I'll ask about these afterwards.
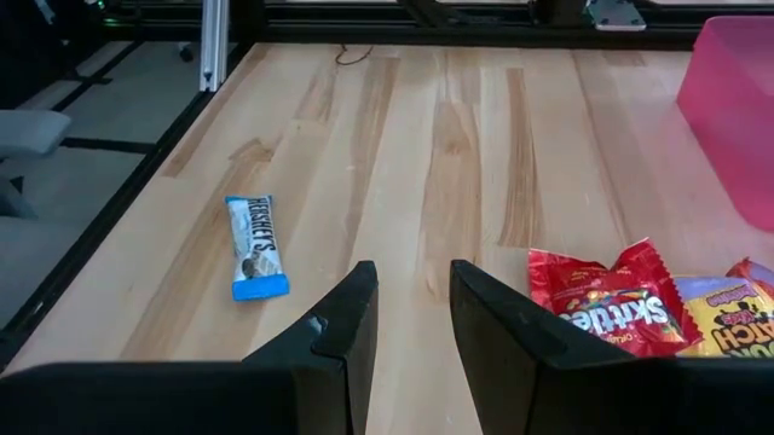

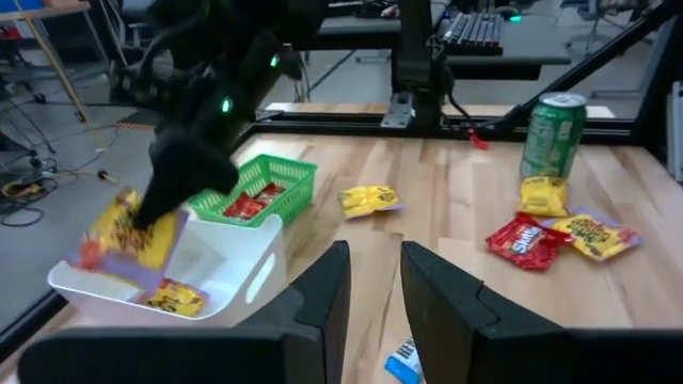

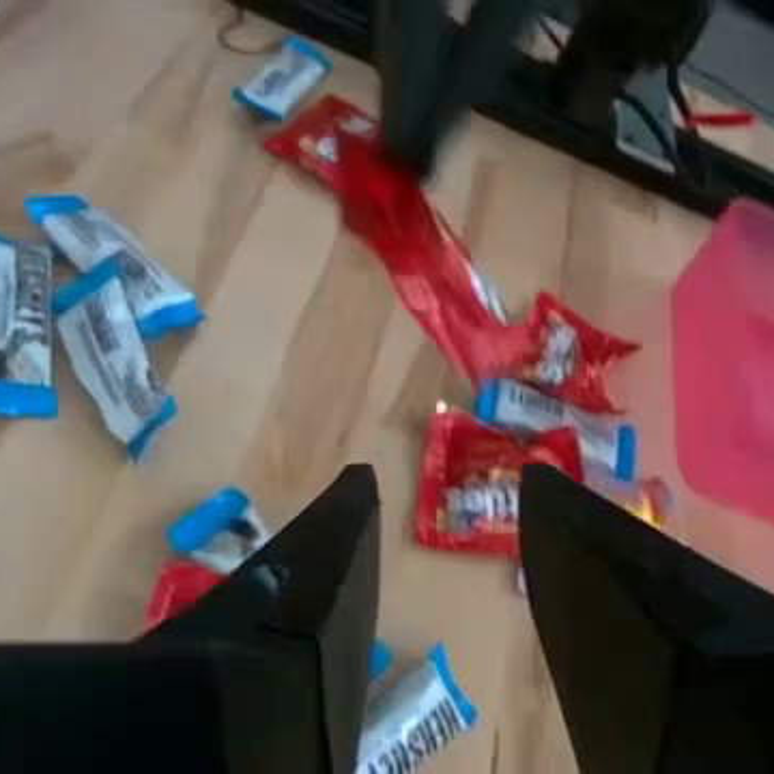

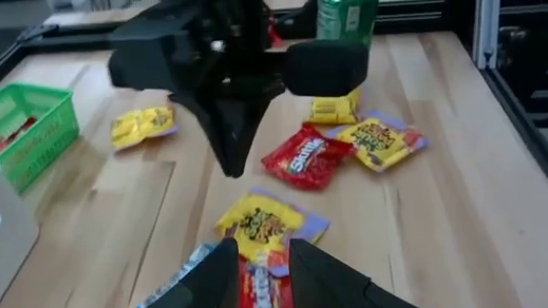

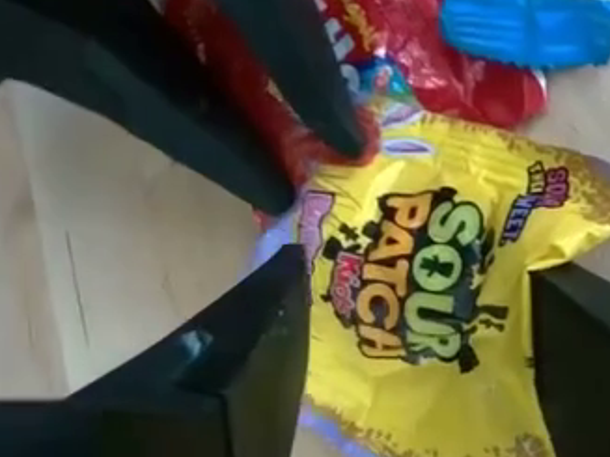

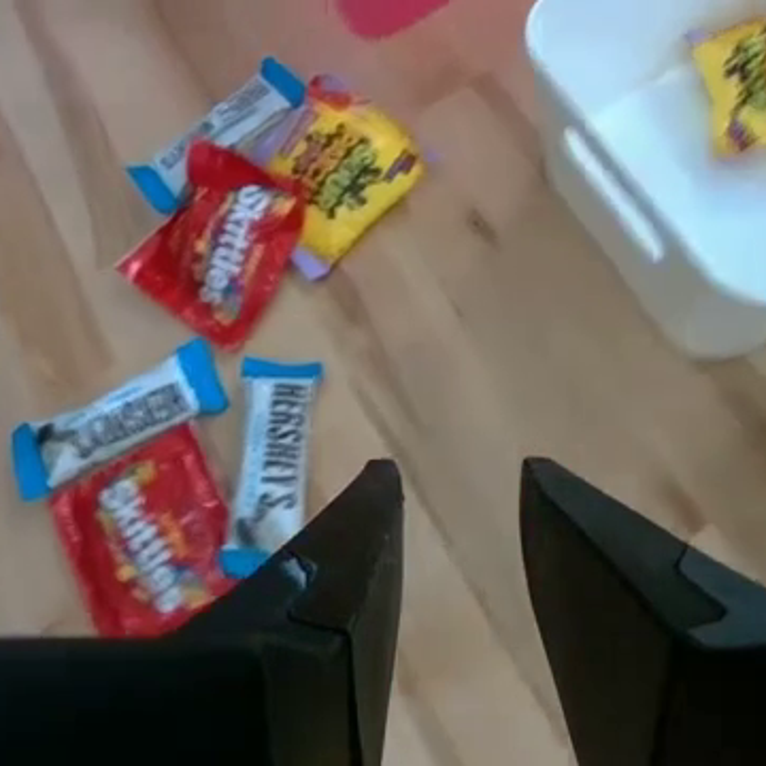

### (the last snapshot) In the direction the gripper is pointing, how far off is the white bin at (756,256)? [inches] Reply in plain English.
Only counting the approach direction, the white bin at (756,256) is forward of the fingertip plane by 7.1 inches.

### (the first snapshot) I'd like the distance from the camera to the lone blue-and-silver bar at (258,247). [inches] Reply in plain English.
Along the camera's viewing axis, the lone blue-and-silver bar at (258,247) is 10.2 inches out.

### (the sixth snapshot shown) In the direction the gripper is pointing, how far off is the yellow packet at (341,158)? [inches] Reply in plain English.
Looking down the gripper's axis, the fingertips are behind the yellow packet at (341,158) by 8.8 inches.

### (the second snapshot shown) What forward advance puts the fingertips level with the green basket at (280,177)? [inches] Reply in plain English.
The green basket at (280,177) lies ahead of the gripper tips, along the gripper axis, by 16.6 inches.

